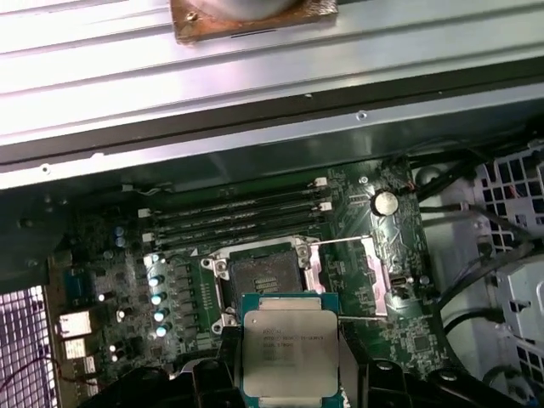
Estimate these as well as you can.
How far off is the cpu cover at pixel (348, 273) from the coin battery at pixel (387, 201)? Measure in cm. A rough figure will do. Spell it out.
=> seven centimetres
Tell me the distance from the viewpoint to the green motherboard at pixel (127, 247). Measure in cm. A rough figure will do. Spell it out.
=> twenty-nine centimetres
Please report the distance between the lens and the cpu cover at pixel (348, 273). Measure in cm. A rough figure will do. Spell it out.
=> twenty-nine centimetres
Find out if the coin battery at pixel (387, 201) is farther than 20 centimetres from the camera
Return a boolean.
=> true
